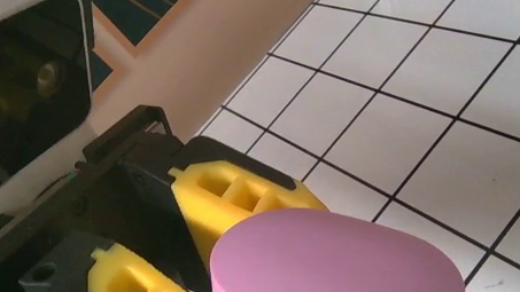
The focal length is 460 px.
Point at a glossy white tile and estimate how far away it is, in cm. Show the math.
Pixel: (479, 175)
Edges: (443, 223), (506, 138)
Size in pixels = √((506 − 443)² + (223 − 138)²) = 106 px
Physical size ≈ 9.5 cm
Distance = focal length × physical size / size in pixels = 460 × 9.5 / 106 = 41.2 cm
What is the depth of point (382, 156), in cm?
45.0
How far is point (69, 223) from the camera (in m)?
0.133
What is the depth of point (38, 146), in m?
0.117
